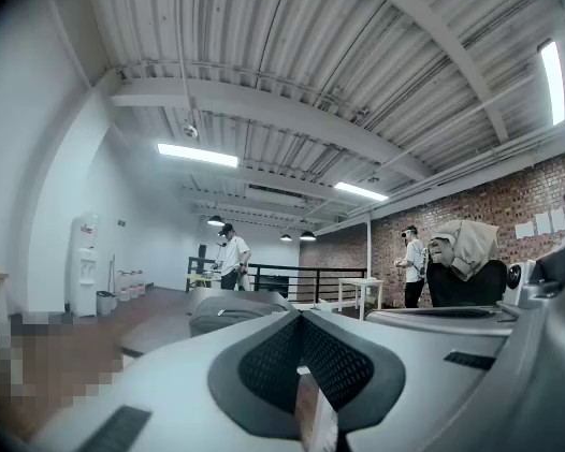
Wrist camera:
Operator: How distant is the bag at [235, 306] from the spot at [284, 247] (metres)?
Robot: 6.038 m.
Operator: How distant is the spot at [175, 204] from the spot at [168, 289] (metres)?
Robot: 2.636 m.
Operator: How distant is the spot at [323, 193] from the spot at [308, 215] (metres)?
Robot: 1.680 m.
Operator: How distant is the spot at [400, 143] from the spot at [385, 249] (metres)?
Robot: 2.905 m.
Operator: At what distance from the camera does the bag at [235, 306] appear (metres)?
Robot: 0.694 m.
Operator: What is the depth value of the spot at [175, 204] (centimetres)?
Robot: 478.3 cm.
